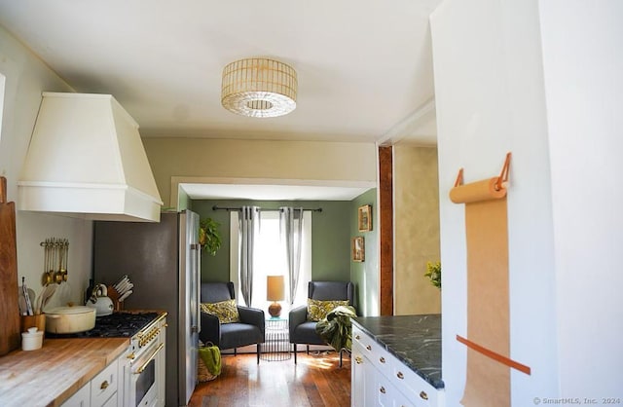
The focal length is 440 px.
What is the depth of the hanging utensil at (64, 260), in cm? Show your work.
Opposite edges: (65, 239), (63, 282)
True span: about 30.1 cm
Apparent span = sqrt((65 - 63)^2 + (282 - 239)^2) = 43 px
Distance = focal length * true span / apparent span = 440 * 30.1 / 43 = 308.0 cm
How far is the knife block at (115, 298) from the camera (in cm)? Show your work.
Opposite edges: (108, 285), (120, 310)
True span: about 22.4 cm
Apparent span = sqrt((120 - 108)^2 + (310 - 285)^2) = 28 px
Distance = focal length * true span / apparent span = 440 * 22.4 / 28 = 352.0 cm
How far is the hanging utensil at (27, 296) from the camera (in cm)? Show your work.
Opposite edges: (23, 276), (30, 315)
True span: about 22.2 cm
Apparent span = sqrt((30 - 23)^2 + (315 - 276)^2) = 40 px
Distance = focal length * true span / apparent span = 440 * 22.2 / 40 = 244.2 cm
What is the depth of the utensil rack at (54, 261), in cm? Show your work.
Opposite edges: (54, 237), (56, 284)
True span: about 30.8 cm
Apparent span = sqrt((56 - 54)^2 + (284 - 237)^2) = 47 px
Distance = focal length * true span / apparent span = 440 * 30.8 / 47 = 288.3 cm
